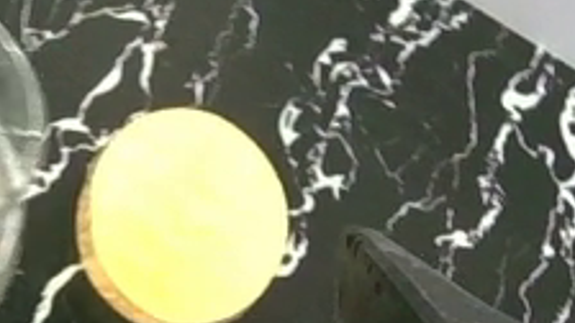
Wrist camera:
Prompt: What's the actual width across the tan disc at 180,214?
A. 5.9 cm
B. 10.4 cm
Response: B.

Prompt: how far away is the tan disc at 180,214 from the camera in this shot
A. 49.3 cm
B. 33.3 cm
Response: A.

